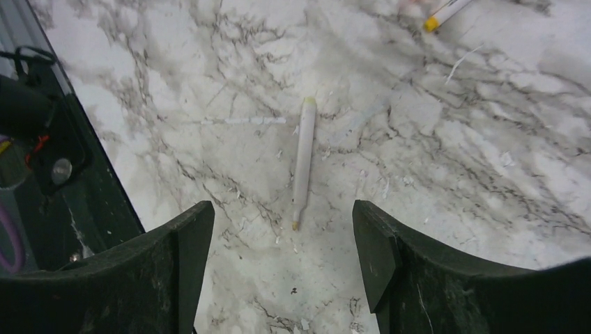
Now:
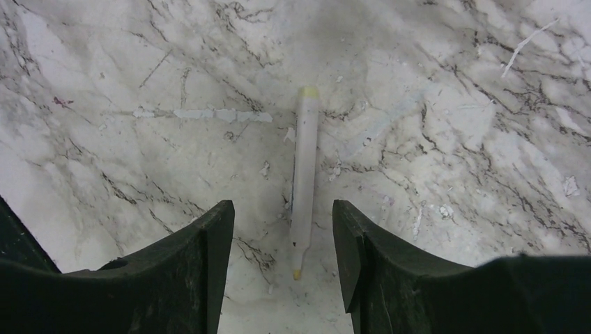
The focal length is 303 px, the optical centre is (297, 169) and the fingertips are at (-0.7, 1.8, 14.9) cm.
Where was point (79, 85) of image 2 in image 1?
[172, 108]
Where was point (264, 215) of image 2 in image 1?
[276, 185]
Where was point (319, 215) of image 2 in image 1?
[314, 184]
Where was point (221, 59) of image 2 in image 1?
[257, 86]
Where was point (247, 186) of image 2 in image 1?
[266, 166]
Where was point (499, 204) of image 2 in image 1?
[449, 174]
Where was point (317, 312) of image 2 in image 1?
[310, 259]
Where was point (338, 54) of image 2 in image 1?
[330, 78]
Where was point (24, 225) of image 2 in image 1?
[126, 195]
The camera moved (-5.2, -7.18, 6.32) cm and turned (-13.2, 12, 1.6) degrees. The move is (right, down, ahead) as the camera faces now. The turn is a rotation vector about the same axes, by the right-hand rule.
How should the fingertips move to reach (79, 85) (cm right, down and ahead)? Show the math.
Match in image 1: (172, 108)
Lens distortion: small
With the camera's turn undone = (172, 108) rotated by (13.2, -12, -1.6) degrees = (71, 22)
Shift in y = 22 − 85 = -63 px
Pixels from centre = 22 − 169 = -147 px
Depth = (focal length × move down − pixels from centre × move ahead) ÷ shift = (303 × (-7.18) − (-147) × 6.32) ÷ (-63) = (-2175.54 − (-929.04)) ÷ (-63) = -1246.5 ÷ (-63) = 19.8 cm
Right of the camera ≈ -14.4 cm
Down from the camera ≈ -5.5 cm
From the fingertips = (right, down, depth) − fingertips = (-14.4, -5.5, 19.8) − (-0.7, 1.8, 14.9) = (-13.7, -7.3, 4.9) cm
Between the fingers? no
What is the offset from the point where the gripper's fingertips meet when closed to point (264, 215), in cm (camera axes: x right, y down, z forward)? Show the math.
Match in image 1: (276, 185)
Lens distortion: small
With the camera's turn undone = (276, 185) rotated by (13.2, -12, -1.6) degrees = (209, 115)
Shift in y = 115 − 215 = -100 px
Pixels from centre = 115 − 169 = -54 px
Depth = (focal length × move down − pixels from centre × move ahead) ÷ shift = (303 × (-7.18) − (-54) × 6.32) ÷ (-100) = (-2175.54 − (-341.28)) ÷ (-100) = -1834.26 ÷ (-100) = 18.3 cm
Right of the camera = (x − centre x) × depth ÷ focal length = (264 − 297) × 18.3 ÷ 303 = -2.0 cm
Down from the camera = (y − centre y) × depth ÷ focal length = (215 − 169) × 18.3 ÷ 303 = 2.8 cm
From the fingertips = (right, down, depth) − fingertips = (-2.0, 2.8, 18.3) − (-0.7, 1.8, 14.9) = (-1.3, 1.0, 3.4) cm
Between the fingers? no
